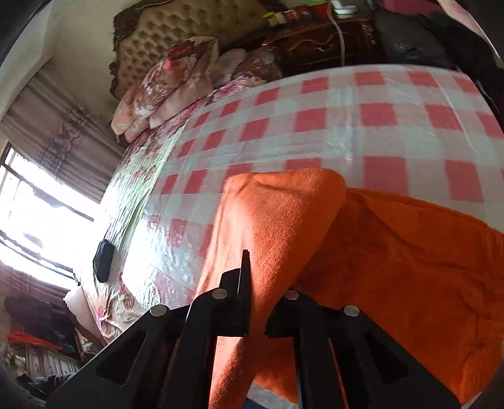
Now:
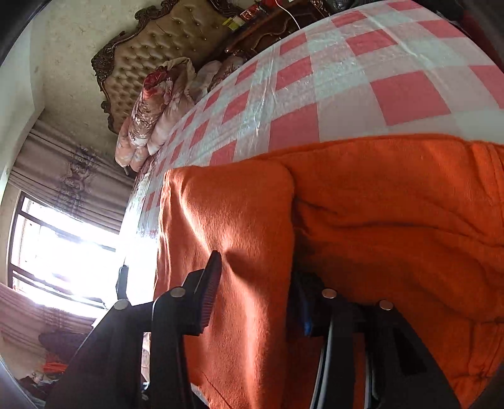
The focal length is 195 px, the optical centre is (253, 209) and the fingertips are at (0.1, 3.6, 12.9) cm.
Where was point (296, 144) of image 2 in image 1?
[398, 193]
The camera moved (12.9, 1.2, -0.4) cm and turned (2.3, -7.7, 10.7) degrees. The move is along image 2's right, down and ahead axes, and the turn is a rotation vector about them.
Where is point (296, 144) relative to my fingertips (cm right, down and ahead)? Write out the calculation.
Match in image 1: (398, 193)
Lens distortion: too large to triangulate
Estimated depth ≈ 15.7 cm
Right of the camera ≈ 3.6 cm
Down from the camera ≈ -5.5 cm
Offset = (right, down, depth) − fingertips = (3.6, -5.5, 15.7) − (0.1, 3.6, 12.9) = (3.5, -9.1, 2.8) cm
Between the fingers? no
